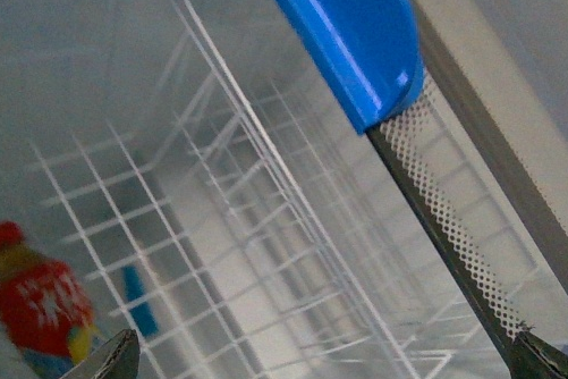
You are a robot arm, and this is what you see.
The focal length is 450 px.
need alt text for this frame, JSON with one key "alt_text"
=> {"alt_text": "Tilted, slightly blurry view of a white wire rack with a red and yellow item at lower left, a small blue piece near it, and a blue plastic part at the top."}
How much do the fingers need to go left or right to get in line with the point seen at (39, 310)?
=> Left by 7.6 inches
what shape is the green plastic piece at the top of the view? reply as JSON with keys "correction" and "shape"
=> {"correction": "the plastic piece at the top is blue, not green", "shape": "long with a rounded, curved side"}
What advance is still needed to bring the fingertips level with the point seen at (39, 310)?
=> Roughly 7.5 inches
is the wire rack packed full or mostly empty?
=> The visible part of the wire rack is mostly empty.
